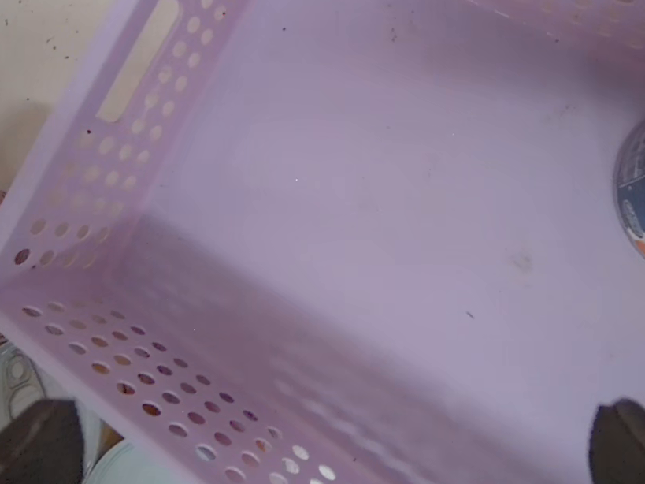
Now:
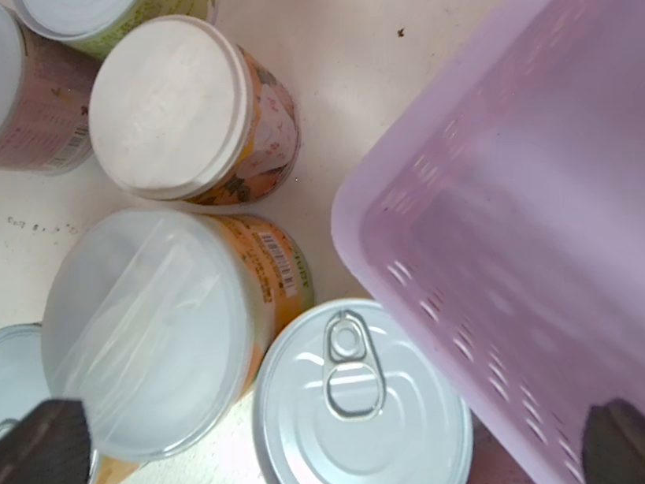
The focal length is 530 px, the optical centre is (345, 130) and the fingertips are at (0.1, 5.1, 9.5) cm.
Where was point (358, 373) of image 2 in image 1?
[29, 392]
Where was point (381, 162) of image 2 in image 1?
out of view
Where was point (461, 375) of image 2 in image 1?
[67, 374]
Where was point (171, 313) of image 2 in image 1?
out of view
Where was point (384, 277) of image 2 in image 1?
[14, 319]
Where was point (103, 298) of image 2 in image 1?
out of view
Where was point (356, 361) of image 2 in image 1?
[26, 384]
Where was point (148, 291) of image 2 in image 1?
out of view
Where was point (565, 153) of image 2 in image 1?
[206, 185]
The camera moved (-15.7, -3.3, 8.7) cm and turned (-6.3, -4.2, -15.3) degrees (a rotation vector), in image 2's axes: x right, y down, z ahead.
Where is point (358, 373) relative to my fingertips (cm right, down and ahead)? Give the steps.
In image 1: (29, 392)
Lens distortion: small
Without the rotation = (29, 392) rotated by (6.3, 4.2, 15.3) degrees = (44, 236)
Disparity in x = 44 - 358 = -314 px
Pixels from centre = 44 - 345 = -301 px
Depth = (focal length × move right - pixels from centre × move ahead) / disparity = (530 × (-15.7) - (-301) × 8.7) / (-314) = (-8321 - (-2618.7)) / (-314) = -5702.3 / (-314) = 18.2 cm
Right of the camera ≈ 0.5 cm
Down from the camera ≈ 7.8 cm
From the fingertips = (right, down, depth) - fingertips = (0.5, 7.8, 18.2) - (0.1, 5.1, 9.5) = (0.4, 2.7, 8.7) cm
Would the fingertips close on that exact spot? no
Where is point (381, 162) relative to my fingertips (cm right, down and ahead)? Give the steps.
In image 1: out of view, so can't triangulate
Depth ≈ 17.1 cm
Right of the camera = (x - centre x) × depth / focal length = (381 - 345) × 17.1 / 530 = 1.2 cm
Down from the camera = (y - centre y) × depth / focal length = (162 - 130) × 17.1 / 530 = 1.0 cm
From the fingertips = (right, down, depth) - fingertips = (1.2, 1.0, 17.1) - (0.1, 5.1, 9.5) = (1.1, -4.1, 7.6) cm
Would the fingertips close on that exact spot? no
